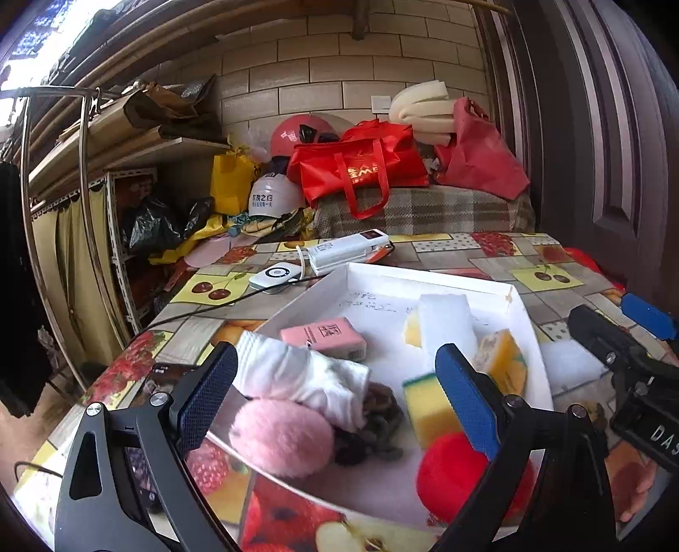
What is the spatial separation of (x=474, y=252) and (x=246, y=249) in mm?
532

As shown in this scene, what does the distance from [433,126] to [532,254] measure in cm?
51.6

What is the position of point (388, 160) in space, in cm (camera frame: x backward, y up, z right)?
(-66.8, 33.1, 15.1)

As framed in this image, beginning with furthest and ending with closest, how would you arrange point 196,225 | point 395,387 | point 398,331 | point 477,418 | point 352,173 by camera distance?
point 196,225 > point 352,173 > point 398,331 > point 395,387 > point 477,418

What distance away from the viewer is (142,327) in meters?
0.83

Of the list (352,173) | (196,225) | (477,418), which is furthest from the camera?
(196,225)

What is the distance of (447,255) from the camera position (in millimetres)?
510

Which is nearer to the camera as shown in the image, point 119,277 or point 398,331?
point 398,331

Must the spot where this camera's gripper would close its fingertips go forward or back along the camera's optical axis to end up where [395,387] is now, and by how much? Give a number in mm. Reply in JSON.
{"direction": "forward", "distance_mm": 76}

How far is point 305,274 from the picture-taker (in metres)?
0.45

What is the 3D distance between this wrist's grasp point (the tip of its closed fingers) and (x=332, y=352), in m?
0.10

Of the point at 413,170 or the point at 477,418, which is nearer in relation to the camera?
the point at 477,418

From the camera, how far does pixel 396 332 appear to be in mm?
282

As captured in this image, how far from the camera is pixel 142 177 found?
806 mm

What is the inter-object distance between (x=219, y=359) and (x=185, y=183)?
45.70 inches

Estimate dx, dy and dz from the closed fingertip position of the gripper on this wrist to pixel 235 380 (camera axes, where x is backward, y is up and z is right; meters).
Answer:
(-0.010, -0.027, -0.059)

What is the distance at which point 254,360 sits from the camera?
0.14 meters

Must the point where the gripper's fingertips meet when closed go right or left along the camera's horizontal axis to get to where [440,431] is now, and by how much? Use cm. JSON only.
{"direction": "right", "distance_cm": 5.9}

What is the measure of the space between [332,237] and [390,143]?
0.34m

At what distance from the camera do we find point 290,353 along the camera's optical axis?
142 mm

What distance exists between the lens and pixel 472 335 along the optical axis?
20.2 cm

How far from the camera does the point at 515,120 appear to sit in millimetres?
660

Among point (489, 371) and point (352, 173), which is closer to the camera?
point (489, 371)

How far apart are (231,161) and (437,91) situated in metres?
0.73

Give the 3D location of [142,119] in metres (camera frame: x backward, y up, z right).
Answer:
(-0.476, 0.445, -0.538)

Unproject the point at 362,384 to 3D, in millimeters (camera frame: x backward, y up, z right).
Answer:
(-147, -63, 17)

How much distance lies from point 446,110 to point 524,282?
613mm
